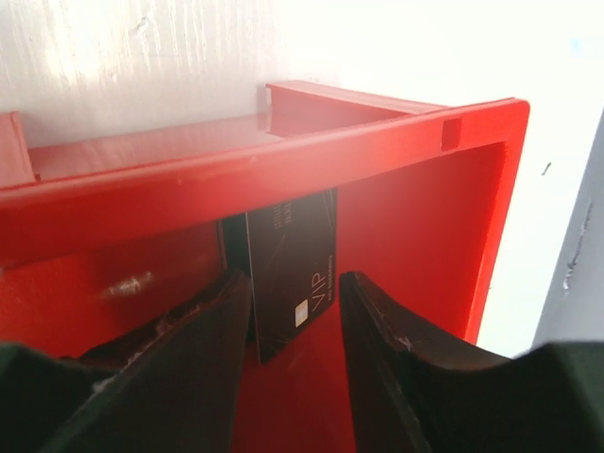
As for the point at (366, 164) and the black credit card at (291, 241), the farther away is the black credit card at (291, 241).
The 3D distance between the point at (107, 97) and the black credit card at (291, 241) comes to 79 millimetres.
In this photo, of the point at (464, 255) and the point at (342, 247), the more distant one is the point at (342, 247).
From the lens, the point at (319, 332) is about 185 millimetres away.
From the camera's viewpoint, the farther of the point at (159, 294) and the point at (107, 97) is the point at (159, 294).
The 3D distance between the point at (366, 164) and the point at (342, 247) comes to 100 millimetres.
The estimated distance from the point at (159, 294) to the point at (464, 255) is 107 millimetres.
